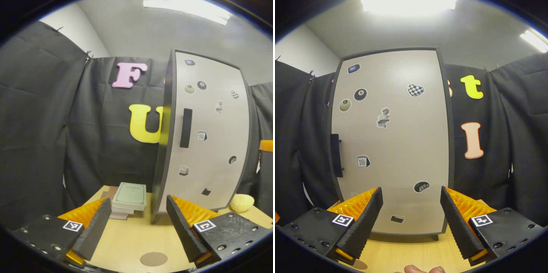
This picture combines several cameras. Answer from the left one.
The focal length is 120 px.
In this picture, how far from the camera is the tall grey cabinet near (211, 125), in centimeters?
=> 37 cm
Work out how far the black vertical handle near (186, 127) is from the camera's viewpoint. Measure in centimeters.
=> 37 cm
Distance from pixel (41, 118) to the black vertical handle near (186, 127), in centimeters?
=> 86 cm
which one is more distant pixel (63, 164) or pixel (208, 88)
=> pixel (63, 164)
Quick one: pixel (68, 71) or pixel (221, 87), which is farther out from the camera?
=> pixel (68, 71)
Can you tell how far pixel (60, 208) is from the camera, in centimeters?
=> 70 cm
Looking at this photo, what's the depth of pixel (192, 87), in centimeters?
=> 37 cm
Is pixel (41, 118) less than 30 cm out from the lens?
=> no
